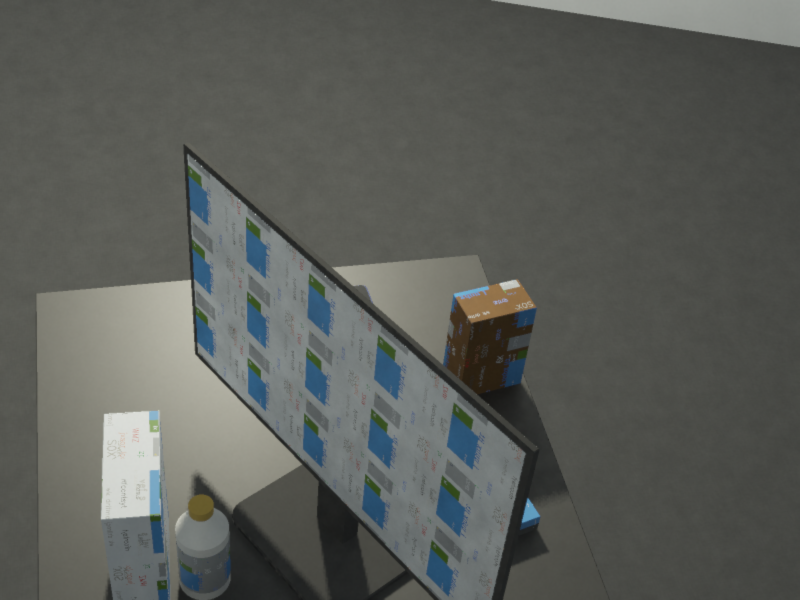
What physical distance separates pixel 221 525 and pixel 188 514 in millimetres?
42

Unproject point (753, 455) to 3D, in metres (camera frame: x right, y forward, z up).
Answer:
(0.791, 2.764, -0.348)

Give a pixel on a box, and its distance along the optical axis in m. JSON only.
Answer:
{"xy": [135, 507], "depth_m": 1.373}

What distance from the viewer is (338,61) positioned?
3773mm

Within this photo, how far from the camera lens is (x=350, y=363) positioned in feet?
4.47

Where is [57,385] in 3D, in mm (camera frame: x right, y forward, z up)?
(-494, 1782, -123)

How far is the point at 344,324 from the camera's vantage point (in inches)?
52.54

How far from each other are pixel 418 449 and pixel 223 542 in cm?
31.3

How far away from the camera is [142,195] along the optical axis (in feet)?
10.66

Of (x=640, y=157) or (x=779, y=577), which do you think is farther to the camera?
(x=640, y=157)

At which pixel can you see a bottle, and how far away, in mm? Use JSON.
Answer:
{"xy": [203, 549], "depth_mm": 1473}

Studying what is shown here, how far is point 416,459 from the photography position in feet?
4.39

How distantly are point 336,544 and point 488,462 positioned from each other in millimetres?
450

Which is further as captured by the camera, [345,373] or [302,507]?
[302,507]

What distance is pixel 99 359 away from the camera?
1.82m

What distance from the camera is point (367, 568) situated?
158.8cm

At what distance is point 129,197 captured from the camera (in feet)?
10.62

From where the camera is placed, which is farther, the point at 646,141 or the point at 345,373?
the point at 646,141

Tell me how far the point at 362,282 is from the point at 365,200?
133.8 centimetres
